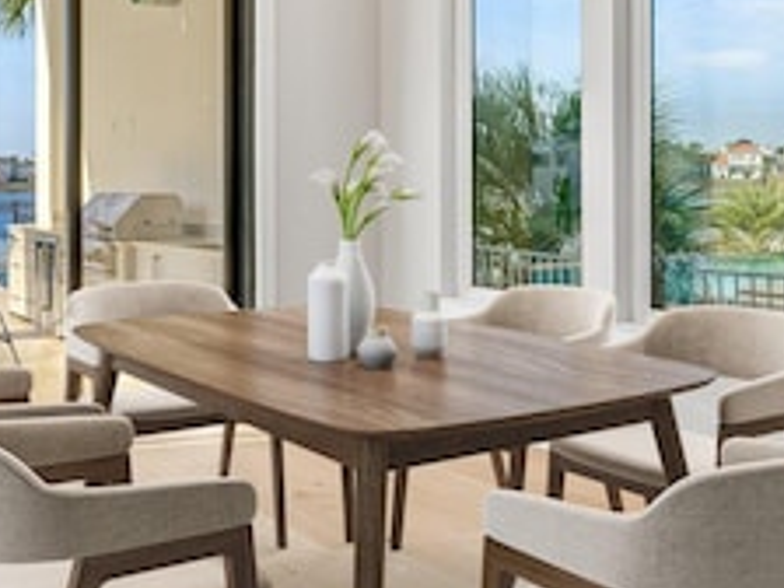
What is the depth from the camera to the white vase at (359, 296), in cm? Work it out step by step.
Edge pixels: (344, 238), (361, 344)
Real size across the view ≈ 23.8 cm
Apparent size = sqrt((361 - 344)^2 + (344 - 238)^2) = 107 px
Focal length ≈ 1110 px
Distance from the camera = focal length * real size / apparent size = 1110 * 23.8 / 107 = 246.9 cm
